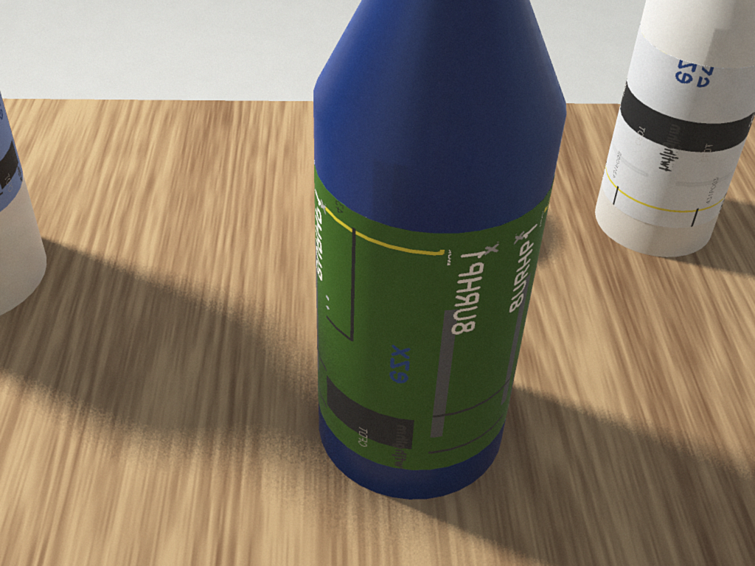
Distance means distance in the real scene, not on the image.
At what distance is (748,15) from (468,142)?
6.12 inches

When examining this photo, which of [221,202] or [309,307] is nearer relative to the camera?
[309,307]

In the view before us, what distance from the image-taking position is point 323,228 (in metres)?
0.23

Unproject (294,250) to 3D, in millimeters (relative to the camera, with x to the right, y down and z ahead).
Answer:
(-33, -13, 360)

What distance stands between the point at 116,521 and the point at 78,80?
5.883 ft

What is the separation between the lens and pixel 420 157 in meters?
0.19

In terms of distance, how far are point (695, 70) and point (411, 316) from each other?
6.07 inches

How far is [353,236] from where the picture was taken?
216mm

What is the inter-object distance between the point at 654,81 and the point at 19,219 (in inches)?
8.98

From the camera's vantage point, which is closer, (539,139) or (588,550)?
(539,139)

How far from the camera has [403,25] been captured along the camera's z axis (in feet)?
0.62

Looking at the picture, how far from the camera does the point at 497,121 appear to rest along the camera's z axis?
0.19 metres

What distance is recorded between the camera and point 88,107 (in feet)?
1.42

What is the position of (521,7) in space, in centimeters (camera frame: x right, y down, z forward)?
(3.0, -5.8, 19.3)

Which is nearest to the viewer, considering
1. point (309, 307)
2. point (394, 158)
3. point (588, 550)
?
point (394, 158)

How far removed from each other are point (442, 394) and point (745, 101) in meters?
0.16

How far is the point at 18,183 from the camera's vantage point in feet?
1.04

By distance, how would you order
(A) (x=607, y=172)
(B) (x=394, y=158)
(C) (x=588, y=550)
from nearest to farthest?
(B) (x=394, y=158) → (C) (x=588, y=550) → (A) (x=607, y=172)

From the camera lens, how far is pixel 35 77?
75.08 inches

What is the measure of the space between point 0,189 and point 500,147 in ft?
0.61

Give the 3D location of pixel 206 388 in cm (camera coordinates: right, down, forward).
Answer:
(-5.7, 3.5, 30.7)

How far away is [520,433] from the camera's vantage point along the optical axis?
29.7 centimetres
